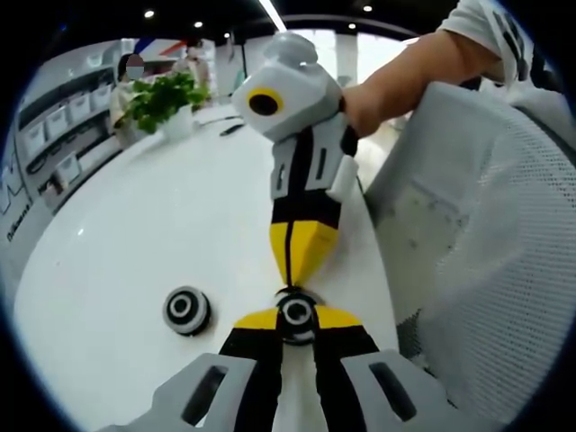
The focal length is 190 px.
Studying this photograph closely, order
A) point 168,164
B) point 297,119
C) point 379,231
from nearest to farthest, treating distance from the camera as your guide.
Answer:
point 297,119
point 379,231
point 168,164

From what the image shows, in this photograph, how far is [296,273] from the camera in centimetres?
12.8

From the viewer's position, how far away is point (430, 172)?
6.52 inches

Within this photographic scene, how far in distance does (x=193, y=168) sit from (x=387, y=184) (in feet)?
1.195

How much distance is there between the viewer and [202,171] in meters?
0.339

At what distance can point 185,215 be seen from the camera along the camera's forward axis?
0.778 ft

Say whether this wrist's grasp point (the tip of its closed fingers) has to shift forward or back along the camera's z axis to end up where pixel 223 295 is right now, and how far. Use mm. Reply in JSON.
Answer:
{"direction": "forward", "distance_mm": 35}

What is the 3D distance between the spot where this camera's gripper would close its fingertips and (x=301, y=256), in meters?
0.036

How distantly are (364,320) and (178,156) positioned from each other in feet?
1.830

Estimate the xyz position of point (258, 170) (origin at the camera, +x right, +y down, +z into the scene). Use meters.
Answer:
(-0.059, -0.087, 0.319)

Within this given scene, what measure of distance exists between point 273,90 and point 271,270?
0.149m

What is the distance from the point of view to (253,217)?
22.6 cm

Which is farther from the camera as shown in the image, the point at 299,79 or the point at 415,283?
the point at 415,283

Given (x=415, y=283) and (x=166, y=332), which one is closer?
(x=166, y=332)

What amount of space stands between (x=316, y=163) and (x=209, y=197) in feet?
0.640

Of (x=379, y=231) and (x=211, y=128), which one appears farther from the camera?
(x=211, y=128)

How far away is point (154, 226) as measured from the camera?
225mm

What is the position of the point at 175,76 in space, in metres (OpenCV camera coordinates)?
(-0.444, -0.552, 0.465)

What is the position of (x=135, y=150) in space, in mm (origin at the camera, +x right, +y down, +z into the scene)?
(-799, -357, 677)

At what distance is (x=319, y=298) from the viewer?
0.132m

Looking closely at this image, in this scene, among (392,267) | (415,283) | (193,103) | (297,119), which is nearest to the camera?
(297,119)

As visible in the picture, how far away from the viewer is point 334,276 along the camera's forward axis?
162mm

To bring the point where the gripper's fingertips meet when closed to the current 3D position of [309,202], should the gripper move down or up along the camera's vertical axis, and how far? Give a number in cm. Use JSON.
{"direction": "up", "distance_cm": 7.2}

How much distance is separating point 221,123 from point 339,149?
2.515ft

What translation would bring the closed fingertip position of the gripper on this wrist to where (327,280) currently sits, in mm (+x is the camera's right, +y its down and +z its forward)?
(26, -7, 44)

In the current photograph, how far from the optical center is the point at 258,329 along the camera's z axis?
0.084 meters

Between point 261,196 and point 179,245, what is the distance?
12.6cm
